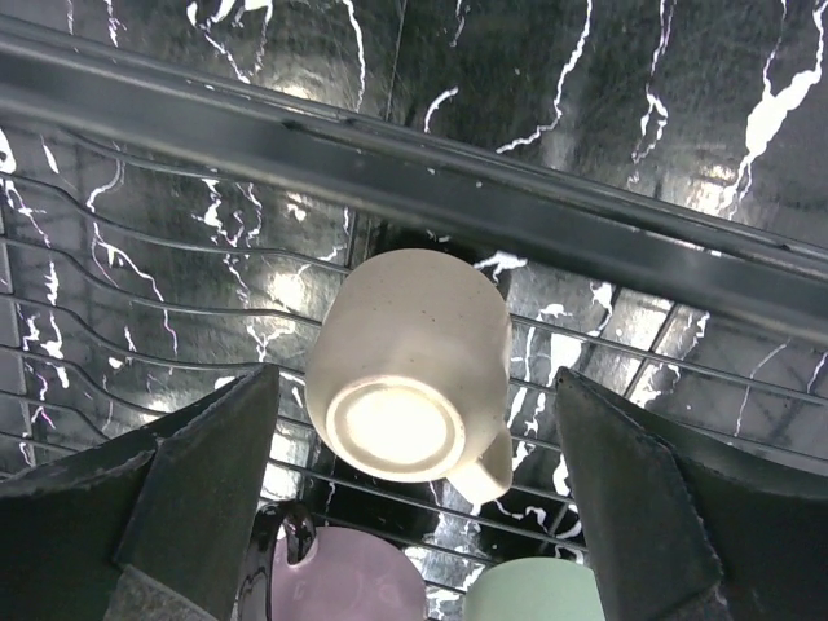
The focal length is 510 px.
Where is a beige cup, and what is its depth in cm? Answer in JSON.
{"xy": [406, 378], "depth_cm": 13.1}
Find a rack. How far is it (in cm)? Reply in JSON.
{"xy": [117, 109], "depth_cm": 18.8}
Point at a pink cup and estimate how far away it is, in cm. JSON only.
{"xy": [329, 572], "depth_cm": 23.3}
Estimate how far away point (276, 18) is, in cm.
16.9
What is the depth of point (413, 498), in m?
0.26
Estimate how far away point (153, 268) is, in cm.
21.7
